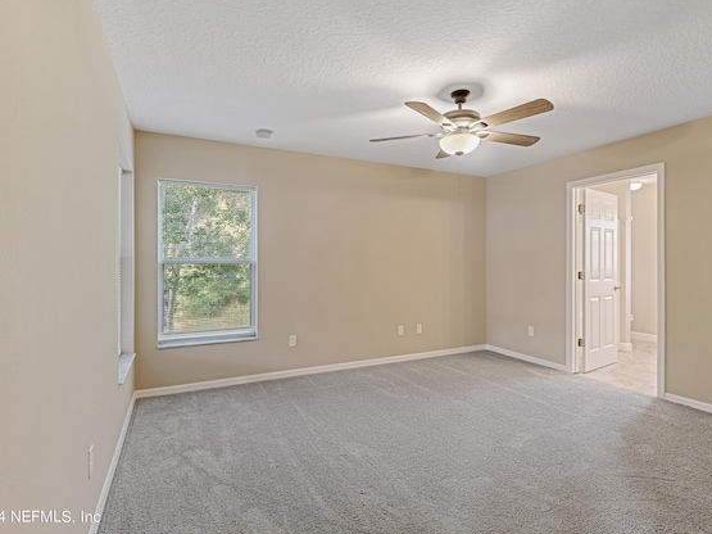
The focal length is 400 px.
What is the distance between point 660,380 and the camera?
3.70 m

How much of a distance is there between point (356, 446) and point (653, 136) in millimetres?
3908

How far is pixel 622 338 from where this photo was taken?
5.79 metres

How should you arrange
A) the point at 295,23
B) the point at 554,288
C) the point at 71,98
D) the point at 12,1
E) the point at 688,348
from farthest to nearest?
the point at 554,288, the point at 688,348, the point at 295,23, the point at 71,98, the point at 12,1

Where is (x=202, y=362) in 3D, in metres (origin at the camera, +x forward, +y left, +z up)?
(4.07, 1.55, -0.96)

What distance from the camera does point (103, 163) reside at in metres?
2.27

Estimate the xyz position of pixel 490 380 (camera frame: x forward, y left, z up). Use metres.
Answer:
(4.27, -1.46, -1.23)

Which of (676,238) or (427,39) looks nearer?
(427,39)

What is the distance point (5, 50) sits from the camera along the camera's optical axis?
3.41 feet

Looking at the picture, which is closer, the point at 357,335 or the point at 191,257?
the point at 191,257

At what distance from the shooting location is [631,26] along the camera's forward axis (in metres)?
2.07

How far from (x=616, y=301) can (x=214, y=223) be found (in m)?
4.99

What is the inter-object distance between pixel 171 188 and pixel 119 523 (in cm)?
298

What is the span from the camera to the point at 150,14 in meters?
2.09

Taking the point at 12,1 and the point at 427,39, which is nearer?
the point at 12,1

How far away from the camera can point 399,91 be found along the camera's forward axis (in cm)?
292

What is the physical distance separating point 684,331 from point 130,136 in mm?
5218

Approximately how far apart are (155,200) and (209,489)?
8.96 ft

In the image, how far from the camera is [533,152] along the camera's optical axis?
4.45 metres

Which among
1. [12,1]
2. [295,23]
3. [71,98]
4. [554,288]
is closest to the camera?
[12,1]

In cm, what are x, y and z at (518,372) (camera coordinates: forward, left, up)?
(456, -189, -123)

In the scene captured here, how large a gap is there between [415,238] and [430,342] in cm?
142

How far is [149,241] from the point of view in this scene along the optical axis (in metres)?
3.89
